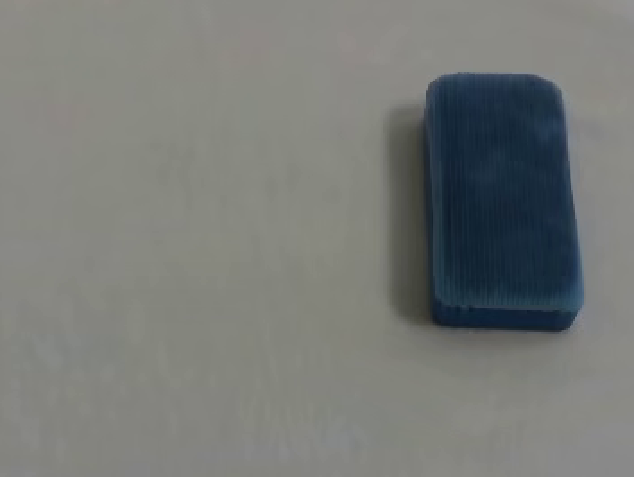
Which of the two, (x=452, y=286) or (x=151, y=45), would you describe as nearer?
(x=452, y=286)

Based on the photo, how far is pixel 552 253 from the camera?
1.375 ft

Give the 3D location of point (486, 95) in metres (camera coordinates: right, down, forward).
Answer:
(0.070, -0.059, 0.464)

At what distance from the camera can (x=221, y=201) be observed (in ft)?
1.494

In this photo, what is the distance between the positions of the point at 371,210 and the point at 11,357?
6.20 inches

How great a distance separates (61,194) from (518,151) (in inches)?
7.38

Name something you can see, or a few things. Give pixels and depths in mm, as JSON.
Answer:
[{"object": "counter", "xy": [27, 234], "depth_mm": 440}]

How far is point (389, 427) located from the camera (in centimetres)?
39.7

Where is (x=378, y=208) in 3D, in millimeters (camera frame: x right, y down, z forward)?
(26, -12, 457)

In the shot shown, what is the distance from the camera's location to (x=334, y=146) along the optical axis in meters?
0.477

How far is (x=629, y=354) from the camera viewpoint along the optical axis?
16.59 inches

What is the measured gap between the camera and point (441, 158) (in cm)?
44.5

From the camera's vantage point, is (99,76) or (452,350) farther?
(99,76)

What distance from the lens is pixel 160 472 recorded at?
381 millimetres

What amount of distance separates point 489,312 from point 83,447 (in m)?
0.157

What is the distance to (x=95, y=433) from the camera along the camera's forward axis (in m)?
0.389

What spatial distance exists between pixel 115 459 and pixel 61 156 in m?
0.146
